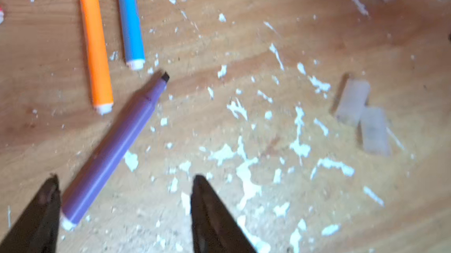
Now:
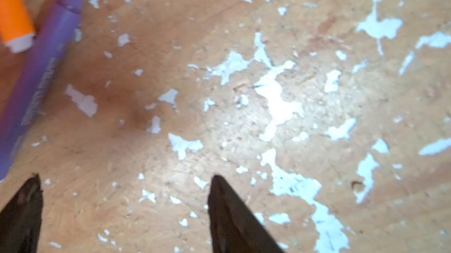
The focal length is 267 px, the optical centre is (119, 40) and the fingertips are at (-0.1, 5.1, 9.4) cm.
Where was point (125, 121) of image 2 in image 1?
[154, 178]
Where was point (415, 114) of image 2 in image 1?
[318, 206]
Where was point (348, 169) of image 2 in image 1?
[285, 238]
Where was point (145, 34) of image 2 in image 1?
[177, 121]
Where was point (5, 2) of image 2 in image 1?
[102, 80]
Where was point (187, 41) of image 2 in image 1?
[201, 132]
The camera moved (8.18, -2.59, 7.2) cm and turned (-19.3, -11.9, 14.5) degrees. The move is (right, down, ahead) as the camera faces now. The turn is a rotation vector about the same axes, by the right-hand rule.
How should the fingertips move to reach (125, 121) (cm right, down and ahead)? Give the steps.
Same point in image 1: (154, 178)
Lens distortion: small
Corrected for the turn = (154, 178) rotated by (19.3, 11.9, -14.5) degrees = (228, 64)
Shift in x = 228 − 125 = 103 px
Pixels from centre = 228 − 119 = 109 px
Depth = (focal length × move right − pixels from centre × move ahead) ÷ shift = (267 × 8.18 − 109 × 7.2) ÷ 103 = (2184.06 − 784.8) ÷ 103 = 1399.26 ÷ 103 = 13.6 cm
Right of the camera ≈ 0.3 cm
Down from the camera ≈ 3.9 cm
From the fingertips = (right, down, depth) − fingertips = (0.3, 3.9, 13.6) − (-0.1, 5.1, 9.4) = (0.4, -1.2, 4.2) cm
Between the fingers? no
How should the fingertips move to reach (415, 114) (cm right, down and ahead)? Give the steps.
Same point in image 1: (318, 206)
Lens distortion: small, but non-square pixels can throw off triangulation
Depth by eye ≈ 12.1 cm
Right of the camera ≈ 13.5 cm
Down from the camera ≈ 3.2 cm
From the fingertips = (right, down, depth) − fingertips = (13.5, 3.2, 12.1) − (-0.1, 5.1, 9.4) = (13.6, -1.9, 2.7) cm
Between the fingers? no
